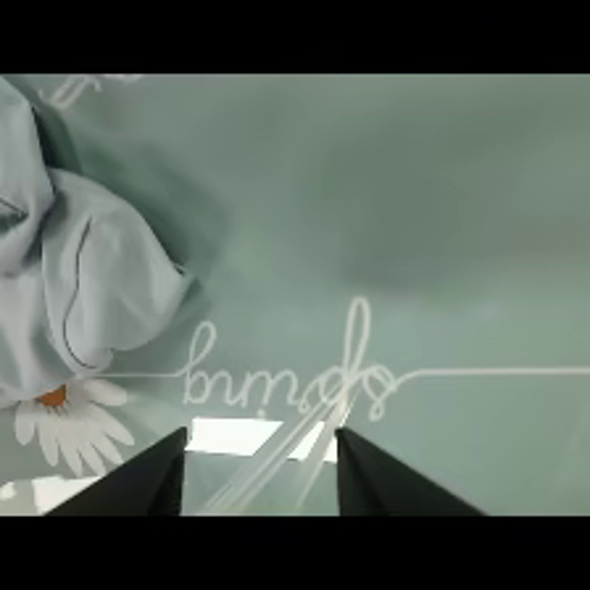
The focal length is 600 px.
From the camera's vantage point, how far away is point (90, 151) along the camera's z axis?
0.753 ft

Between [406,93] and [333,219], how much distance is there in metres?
0.043

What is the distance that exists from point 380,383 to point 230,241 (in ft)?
0.238

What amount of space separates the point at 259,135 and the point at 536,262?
0.295 ft

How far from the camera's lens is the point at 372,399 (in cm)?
21.5

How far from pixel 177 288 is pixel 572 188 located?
0.432 ft

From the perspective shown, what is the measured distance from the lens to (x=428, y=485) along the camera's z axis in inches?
5.83

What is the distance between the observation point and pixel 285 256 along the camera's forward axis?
0.204 meters

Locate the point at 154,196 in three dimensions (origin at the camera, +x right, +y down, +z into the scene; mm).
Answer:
(-37, -48, 222)

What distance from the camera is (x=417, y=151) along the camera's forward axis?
167 mm

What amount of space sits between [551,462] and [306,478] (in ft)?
0.315

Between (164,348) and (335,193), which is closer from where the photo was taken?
(335,193)

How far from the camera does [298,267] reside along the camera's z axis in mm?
203

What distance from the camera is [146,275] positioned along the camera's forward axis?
226mm

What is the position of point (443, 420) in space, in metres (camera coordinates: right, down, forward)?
(0.063, 0.031, 0.203)

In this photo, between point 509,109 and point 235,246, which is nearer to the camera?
point 509,109

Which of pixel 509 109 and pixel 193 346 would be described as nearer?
pixel 509 109

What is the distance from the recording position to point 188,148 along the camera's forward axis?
0.674 feet

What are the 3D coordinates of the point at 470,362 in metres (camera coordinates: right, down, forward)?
(0.067, 0.011, 0.190)

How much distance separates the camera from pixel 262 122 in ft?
0.616

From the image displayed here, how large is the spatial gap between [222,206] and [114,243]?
1.80 inches
